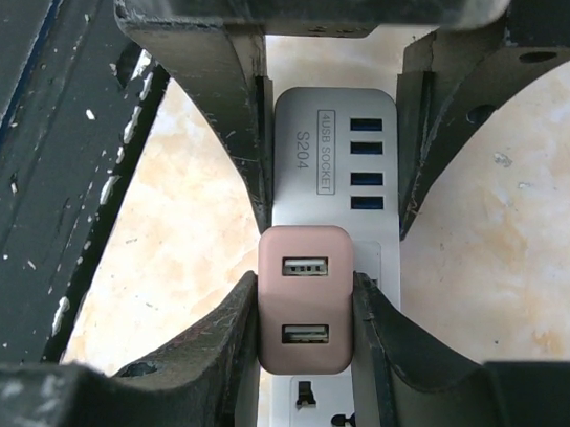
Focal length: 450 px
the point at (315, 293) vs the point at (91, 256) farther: point at (91, 256)
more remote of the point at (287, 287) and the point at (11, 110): point at (11, 110)
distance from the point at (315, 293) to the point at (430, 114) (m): 0.07
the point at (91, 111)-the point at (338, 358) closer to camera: point at (338, 358)
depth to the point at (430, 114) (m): 0.14
